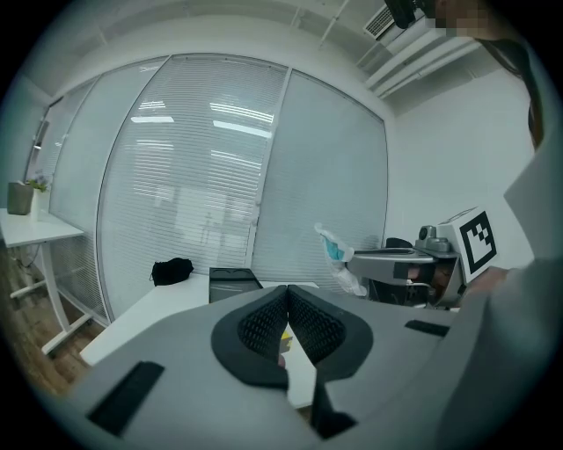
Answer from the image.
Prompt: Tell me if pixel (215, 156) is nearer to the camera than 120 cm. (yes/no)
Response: Yes.

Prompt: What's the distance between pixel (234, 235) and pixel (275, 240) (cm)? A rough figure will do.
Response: 23

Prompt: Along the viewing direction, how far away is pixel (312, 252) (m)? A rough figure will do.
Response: 0.81

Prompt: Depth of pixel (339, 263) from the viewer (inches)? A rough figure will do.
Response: 6

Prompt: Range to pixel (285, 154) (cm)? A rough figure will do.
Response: 75

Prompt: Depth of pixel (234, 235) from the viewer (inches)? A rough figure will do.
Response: 27

